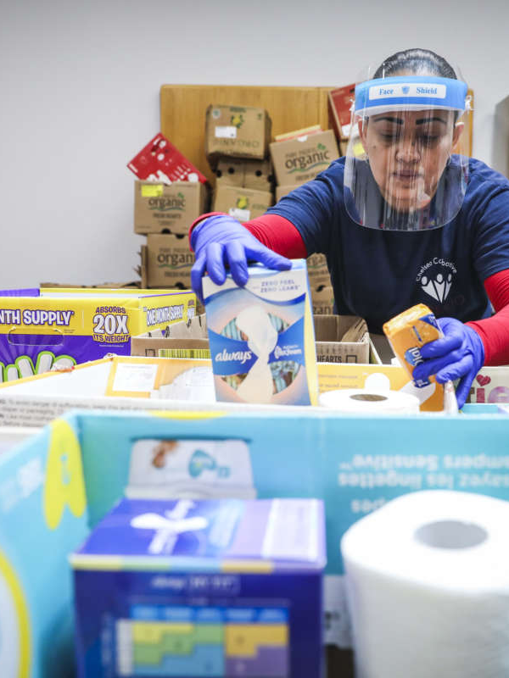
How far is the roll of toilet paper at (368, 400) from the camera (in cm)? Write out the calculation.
Opposite edges: (318, 399), (418, 402)
Actual size ≈ 14.3 cm
Size in pixels = √((418 − 318)² + (402 − 399)²) = 100 px
Focal length ≈ 590 px
Depth = focal length × actual size ÷ size in pixels = 590 × 14.3 ÷ 100 = 84.4 cm
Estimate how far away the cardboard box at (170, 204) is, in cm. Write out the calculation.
Opposite edges: (133, 207), (205, 207)
Actual size ≈ 37.3 cm
Size in pixels = 205 − 133 = 72 px
Depth = focal length × actual size ÷ size in pixels = 590 × 37.3 ÷ 72 = 305.7 cm
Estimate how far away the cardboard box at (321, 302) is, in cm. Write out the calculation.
Opposite edges: (322, 285), (322, 315)
Actual size ≈ 15.5 cm
Size in pixels = 315 − 285 = 30 px
Depth = focal length × actual size ÷ size in pixels = 590 × 15.5 ÷ 30 = 304.8 cm
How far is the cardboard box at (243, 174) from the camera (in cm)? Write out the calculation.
Opposite edges: (213, 170), (273, 176)
Actual size ≈ 33.4 cm
Size in pixels = √((273 − 213)² + (176 − 170)²) = 60 px
Depth = focal length × actual size ÷ size in pixels = 590 × 33.4 ÷ 60 = 328.4 cm
